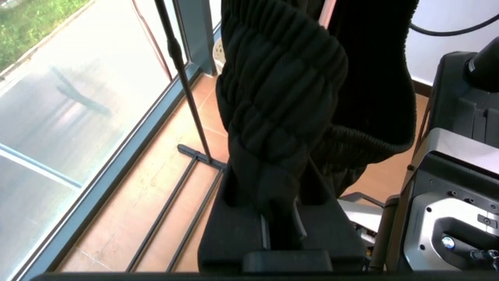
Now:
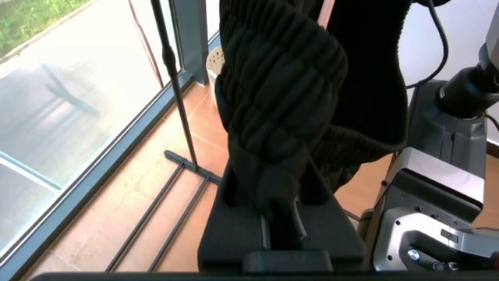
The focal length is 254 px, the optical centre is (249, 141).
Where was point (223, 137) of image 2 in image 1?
hidden
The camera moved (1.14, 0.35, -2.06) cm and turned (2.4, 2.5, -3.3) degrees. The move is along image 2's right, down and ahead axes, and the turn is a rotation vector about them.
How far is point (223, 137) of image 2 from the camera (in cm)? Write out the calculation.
In image 1: hidden, so can't triangulate
Depth ~ 174.1 cm
